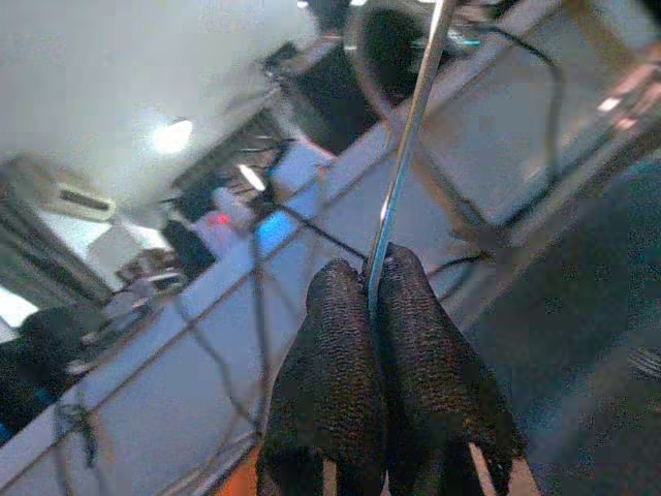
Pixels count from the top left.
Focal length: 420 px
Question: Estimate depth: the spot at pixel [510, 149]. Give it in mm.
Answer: 608 millimeters from the camera.

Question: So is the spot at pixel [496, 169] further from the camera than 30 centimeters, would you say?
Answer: yes

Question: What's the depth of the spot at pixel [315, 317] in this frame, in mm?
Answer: It's 75 millimeters away.

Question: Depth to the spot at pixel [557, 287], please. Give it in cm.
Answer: I'd say 51.3 centimeters.

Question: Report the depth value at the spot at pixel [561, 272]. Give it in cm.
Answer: Around 51.4 centimeters.

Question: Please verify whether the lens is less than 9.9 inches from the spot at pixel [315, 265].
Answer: no

